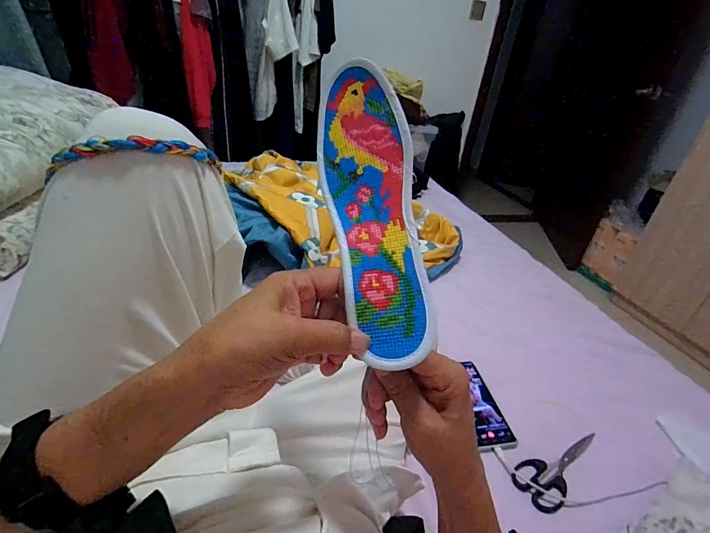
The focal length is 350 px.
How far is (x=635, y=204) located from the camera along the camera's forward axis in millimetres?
1983

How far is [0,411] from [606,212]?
2653 mm

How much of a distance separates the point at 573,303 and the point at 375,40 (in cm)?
208.7

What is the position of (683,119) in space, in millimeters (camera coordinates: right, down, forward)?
(1594, -715, 1717)

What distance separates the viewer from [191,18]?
4.611ft

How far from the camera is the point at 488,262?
3.335ft

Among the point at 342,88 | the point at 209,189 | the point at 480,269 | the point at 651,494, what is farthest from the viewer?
the point at 480,269

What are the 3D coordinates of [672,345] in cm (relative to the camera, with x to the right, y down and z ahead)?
(174.9, 43.7, 195.0)

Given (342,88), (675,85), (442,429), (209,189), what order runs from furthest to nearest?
1. (675,85)
2. (209,189)
3. (342,88)
4. (442,429)

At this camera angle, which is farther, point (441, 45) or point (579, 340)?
point (441, 45)

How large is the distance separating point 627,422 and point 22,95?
1.55 meters

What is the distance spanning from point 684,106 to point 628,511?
2.09 meters

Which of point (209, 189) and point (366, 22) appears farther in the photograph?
point (366, 22)

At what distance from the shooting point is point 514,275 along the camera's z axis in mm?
977

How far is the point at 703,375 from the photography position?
6.083 ft

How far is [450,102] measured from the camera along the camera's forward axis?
2.35 meters

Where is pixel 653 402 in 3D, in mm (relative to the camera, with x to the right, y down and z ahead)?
(532, 242, 631)

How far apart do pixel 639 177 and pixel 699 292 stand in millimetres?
687

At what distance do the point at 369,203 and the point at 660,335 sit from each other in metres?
2.46

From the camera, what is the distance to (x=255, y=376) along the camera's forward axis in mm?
198

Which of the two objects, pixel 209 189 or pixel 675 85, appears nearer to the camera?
pixel 209 189

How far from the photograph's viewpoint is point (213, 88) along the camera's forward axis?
152.9 centimetres

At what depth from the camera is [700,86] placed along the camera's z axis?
1.64m
